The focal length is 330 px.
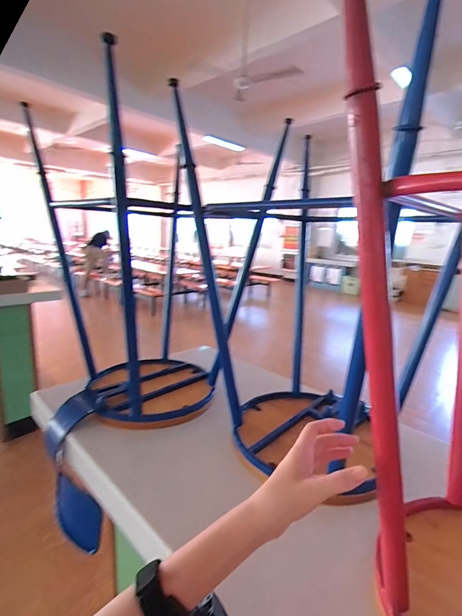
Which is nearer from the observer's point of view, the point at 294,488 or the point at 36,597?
the point at 294,488

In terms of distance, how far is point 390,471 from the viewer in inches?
12.98

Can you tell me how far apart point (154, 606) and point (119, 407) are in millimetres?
493

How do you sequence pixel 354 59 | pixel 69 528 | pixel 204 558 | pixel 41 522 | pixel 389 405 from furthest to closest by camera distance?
pixel 41 522 > pixel 69 528 > pixel 389 405 > pixel 204 558 > pixel 354 59

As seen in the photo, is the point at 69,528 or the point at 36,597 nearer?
the point at 69,528

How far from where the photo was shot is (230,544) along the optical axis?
0.29 m

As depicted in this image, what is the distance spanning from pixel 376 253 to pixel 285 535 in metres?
0.41

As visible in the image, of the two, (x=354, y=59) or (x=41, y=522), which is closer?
(x=354, y=59)

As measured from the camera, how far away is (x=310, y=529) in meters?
0.48

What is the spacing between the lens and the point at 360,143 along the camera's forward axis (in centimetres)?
27.4

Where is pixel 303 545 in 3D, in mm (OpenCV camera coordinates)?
(102, 333, 464)

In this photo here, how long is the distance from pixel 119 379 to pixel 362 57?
0.83 meters

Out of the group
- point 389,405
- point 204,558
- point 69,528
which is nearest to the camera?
point 204,558

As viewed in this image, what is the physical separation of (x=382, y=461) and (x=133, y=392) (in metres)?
0.55

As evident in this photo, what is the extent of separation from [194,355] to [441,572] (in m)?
0.82

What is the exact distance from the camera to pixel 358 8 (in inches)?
9.96

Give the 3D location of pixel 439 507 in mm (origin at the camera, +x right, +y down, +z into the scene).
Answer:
(329, 315, 523)

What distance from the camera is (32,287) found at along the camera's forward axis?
1785 mm

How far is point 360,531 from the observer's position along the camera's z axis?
1.518 feet

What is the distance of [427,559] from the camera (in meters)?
0.45

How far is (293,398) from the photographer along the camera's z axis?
0.84 m

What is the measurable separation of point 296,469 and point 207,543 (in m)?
0.10

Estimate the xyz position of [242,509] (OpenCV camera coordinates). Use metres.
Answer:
(0.010, 0.184, 0.303)
